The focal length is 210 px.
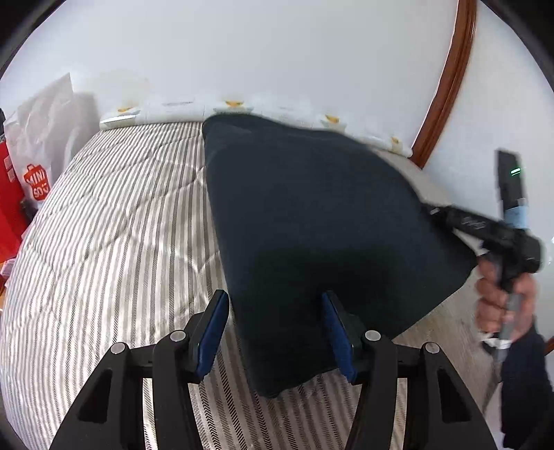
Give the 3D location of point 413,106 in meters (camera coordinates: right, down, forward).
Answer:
(0.458, -0.438, 0.486)

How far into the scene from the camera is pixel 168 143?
307 millimetres

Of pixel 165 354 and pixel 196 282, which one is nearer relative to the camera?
pixel 165 354

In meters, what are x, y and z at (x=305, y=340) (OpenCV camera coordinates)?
(0.018, 0.057, 0.110)

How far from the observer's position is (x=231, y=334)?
142 millimetres

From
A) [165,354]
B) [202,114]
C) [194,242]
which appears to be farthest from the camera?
[202,114]

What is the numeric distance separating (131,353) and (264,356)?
69 millimetres

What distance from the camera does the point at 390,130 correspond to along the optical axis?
0.548 metres

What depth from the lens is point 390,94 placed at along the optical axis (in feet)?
1.489

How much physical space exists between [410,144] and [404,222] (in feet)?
2.116

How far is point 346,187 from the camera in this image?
0.187 metres

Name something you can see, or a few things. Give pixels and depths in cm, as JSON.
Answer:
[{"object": "striped bed", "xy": [114, 242], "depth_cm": 16.6}]

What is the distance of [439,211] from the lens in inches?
7.88

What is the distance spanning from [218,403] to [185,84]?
0.531m

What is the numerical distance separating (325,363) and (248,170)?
0.159 metres

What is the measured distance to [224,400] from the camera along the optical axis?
108 millimetres

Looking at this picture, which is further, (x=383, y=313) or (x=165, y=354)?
(x=383, y=313)

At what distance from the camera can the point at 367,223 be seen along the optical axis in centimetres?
16.7
